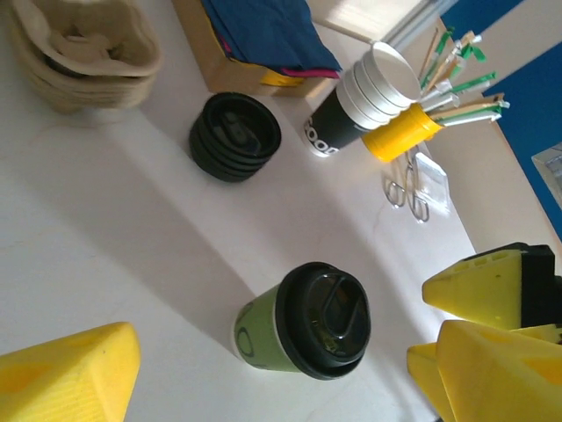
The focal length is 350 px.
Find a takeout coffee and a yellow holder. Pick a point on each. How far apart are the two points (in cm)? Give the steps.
Takeout coffee: at (303, 325), depth ≈ 23.9 cm
Yellow holder: at (399, 136), depth ≈ 57.3 cm
Offset across the image ≈ 27.2 cm
Depth offset = 57.3 - 23.9 = 33.4 cm
Straight-line distance = √(offset across the image² + depth offset²) = √(27.2² + 33.4²) = 43.1 cm
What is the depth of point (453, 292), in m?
0.226
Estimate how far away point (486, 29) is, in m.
0.705
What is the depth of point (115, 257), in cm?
30.2
